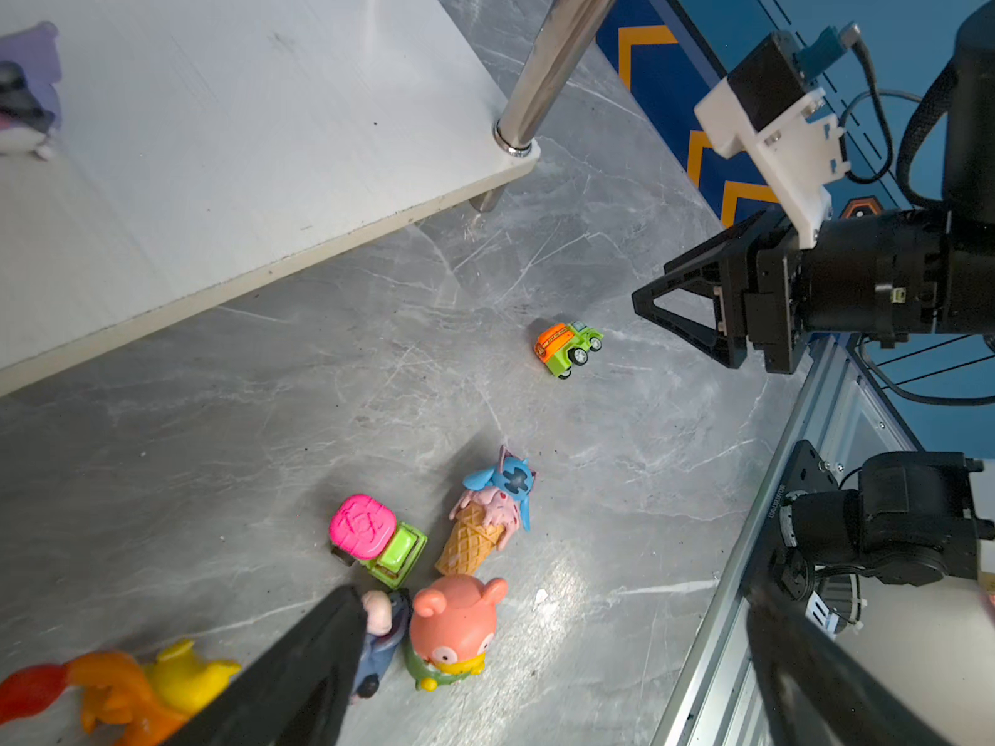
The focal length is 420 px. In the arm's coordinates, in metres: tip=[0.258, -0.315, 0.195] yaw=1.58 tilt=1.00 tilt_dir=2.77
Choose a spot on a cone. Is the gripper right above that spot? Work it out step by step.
Cone: at (490, 515)
Spot straight below the gripper: (414, 594)
Error right in the picture ≈ 0.041 m
Error up in the picture ≈ 0.037 m
Picture right, in the arm's axes = (cos(yaw), sin(yaw)) = (cos(1.58), sin(1.58)) = (-0.009, 1.000)
Picture up, in the arm's axes = (-sin(yaw), cos(yaw)) = (-1.000, -0.009)
Move = error right × picture right + error up × picture up = 0.041 × (-0.009, 1.000) + 0.037 × (-1.000, -0.009) = (-0.037, 0.041) m
New position = tip + move = (0.258, -0.315) + (-0.037, 0.041) = (0.221, -0.274) m
Length of the move = √((-0.037)² + 0.041²) = 0.055 m
Lined up (within 0.02 m)? 0.055 ≥ 0.02, so no
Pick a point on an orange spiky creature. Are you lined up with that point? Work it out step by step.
Orange spiky creature: at (119, 690)
Spot straight below the gripper: (414, 594)
Error right in the picture ≈ -0.095 m
Error up in the picture ≈ -0.026 m
Picture right, in the arm's axes = (cos(yaw), sin(yaw)) = (cos(1.58), sin(1.58)) = (-0.009, 1.000)
Picture up, in the arm's axes = (-sin(yaw), cos(yaw)) = (-1.000, -0.009)
Move = error right × picture right + error up × picture up = -0.095 × (-0.009, 1.000) + (-0.026) × (-1.000, -0.009) = (0.027, -0.095) m
New position = tip + move = (0.258, -0.315) + (0.027, -0.095) = (0.285, -0.410) m
Length of the move = √(0.027² + (-0.095)²) = 0.099 m
Lined up (within 0.02 m)? 0.099 ≥ 0.02, so no
